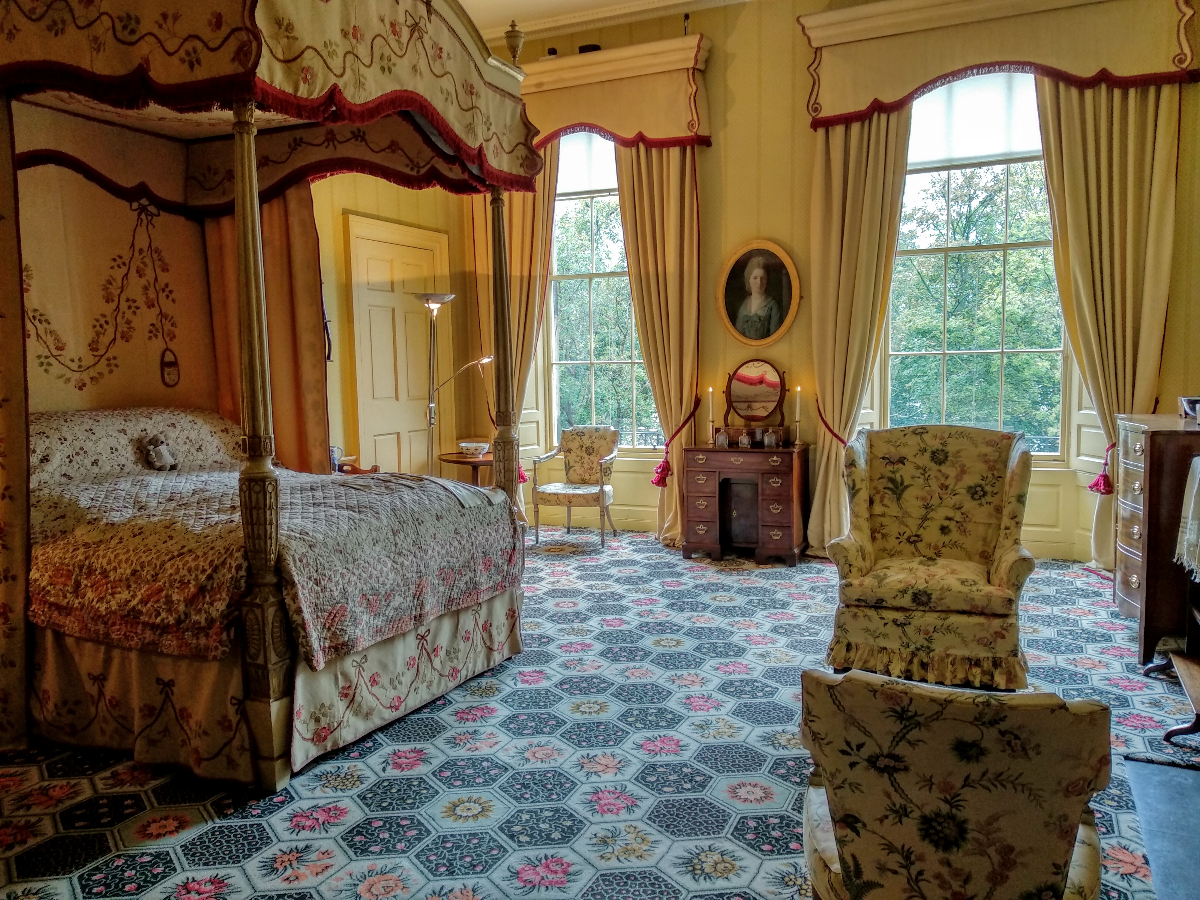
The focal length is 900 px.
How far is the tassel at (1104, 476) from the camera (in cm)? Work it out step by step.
Edge pixels: (1115, 443), (1091, 492)
Real size ≈ 34.3 cm
Size in pixels = √((1115 − 1091)² + (492 − 443)²) = 55 px
Distance = focal length × real size ÷ size in pixels = 900 × 34.3 ÷ 55 = 561.3 cm
